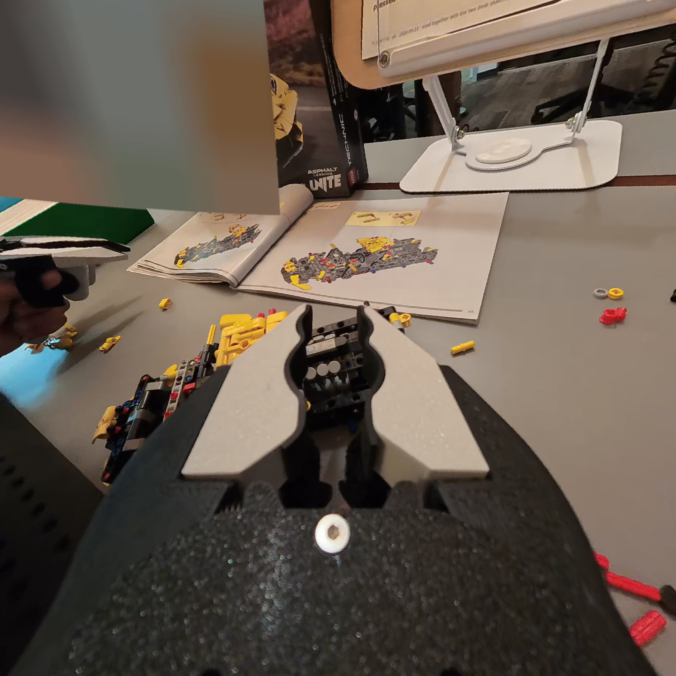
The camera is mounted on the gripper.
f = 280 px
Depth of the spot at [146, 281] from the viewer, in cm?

about 41.8 centimetres

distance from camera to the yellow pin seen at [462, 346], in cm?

about 20.1 centimetres

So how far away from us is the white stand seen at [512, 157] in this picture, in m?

about 0.339 metres

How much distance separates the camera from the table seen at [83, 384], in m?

about 0.301 metres

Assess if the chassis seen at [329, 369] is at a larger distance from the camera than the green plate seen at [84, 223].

no

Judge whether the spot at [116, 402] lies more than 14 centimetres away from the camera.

yes

